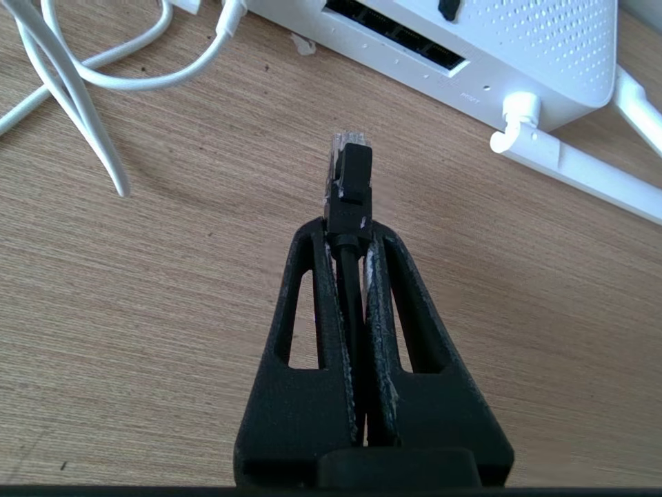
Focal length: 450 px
[request] How far into the scene is point (149, 417), counting from the camera?
[reply] I'd estimate 11.9 centimeters.
[request] How far from the camera would you say point (540, 426) is?
[reply] About 17.8 centimeters from the camera.
[request] What's the distance from my viewpoint to point (620, 184)?
[reply] Around 19.2 centimeters.
[request] Distance of point (569, 71) relative to point (298, 101)?
[reply] They're about 10.2 centimeters apart.
[request] distance camera point (321, 82)
[reply] Approximately 16.4 centimeters.
